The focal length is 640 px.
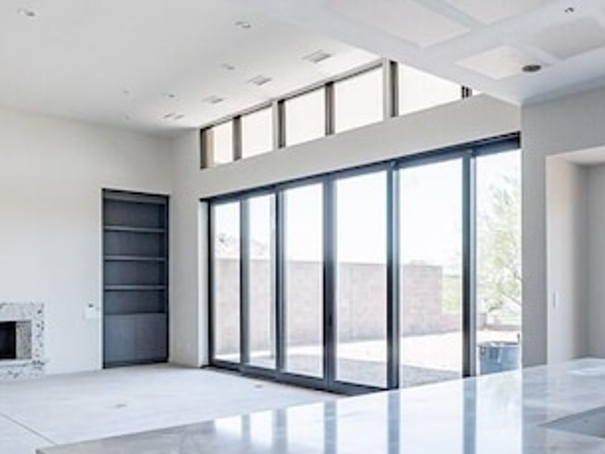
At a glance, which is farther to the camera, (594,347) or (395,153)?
(395,153)

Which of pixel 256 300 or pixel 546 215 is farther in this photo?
pixel 256 300

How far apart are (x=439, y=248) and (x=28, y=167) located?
6403 mm

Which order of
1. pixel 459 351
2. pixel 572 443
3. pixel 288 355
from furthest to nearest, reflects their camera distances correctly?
pixel 288 355 > pixel 459 351 > pixel 572 443

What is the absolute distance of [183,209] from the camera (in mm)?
10898

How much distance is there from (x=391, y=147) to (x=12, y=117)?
5.86 m

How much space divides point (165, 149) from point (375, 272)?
5.41 meters

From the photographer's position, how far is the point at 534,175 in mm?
5290

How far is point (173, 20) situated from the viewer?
6299mm

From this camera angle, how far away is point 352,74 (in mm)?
7664

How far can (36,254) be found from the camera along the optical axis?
1003 cm

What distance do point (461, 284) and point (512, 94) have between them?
1.88 meters

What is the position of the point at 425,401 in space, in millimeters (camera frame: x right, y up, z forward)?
(472, -670, 2366)

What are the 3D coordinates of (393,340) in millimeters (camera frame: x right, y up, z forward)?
(999, -1230, 6808)

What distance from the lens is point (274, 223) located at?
894 cm

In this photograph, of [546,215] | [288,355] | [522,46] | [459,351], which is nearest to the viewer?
[522,46]

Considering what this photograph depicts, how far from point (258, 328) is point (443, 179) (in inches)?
152

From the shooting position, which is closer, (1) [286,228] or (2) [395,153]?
(2) [395,153]

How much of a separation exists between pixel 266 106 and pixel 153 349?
4.55m

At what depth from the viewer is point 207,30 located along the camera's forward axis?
6470mm

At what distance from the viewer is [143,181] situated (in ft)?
36.3

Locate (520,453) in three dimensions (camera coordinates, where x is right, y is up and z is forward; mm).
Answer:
(585, -609, 1603)

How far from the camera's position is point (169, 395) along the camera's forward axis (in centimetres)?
773
